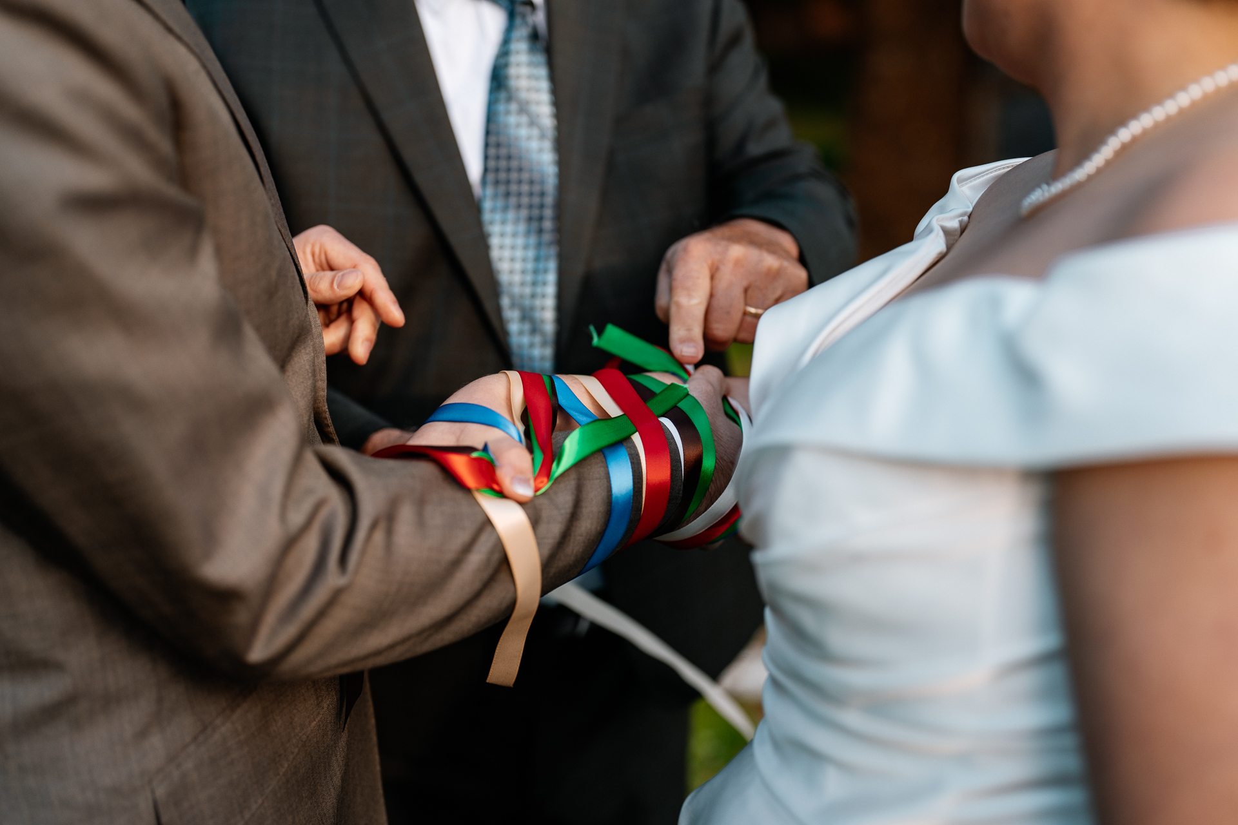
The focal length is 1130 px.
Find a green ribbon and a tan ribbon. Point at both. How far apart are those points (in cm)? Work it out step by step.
Green ribbon: at (608, 432), depth ≈ 72.4 cm
Tan ribbon: at (523, 575), depth ≈ 67.0 cm
Offset across the image ≈ 9.8 cm
Depth offset = 72.4 − 67.0 = 5.4 cm
Total distance = √(offset across the image² + depth offset²) = √(9.8² + 5.4²) = 11.2 cm
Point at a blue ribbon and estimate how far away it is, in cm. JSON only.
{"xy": [617, 479], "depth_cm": 71.8}
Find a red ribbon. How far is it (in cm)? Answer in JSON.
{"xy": [651, 450], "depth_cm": 73.3}
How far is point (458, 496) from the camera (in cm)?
66.1
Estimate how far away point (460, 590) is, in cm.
64.2
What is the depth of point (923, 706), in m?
0.589
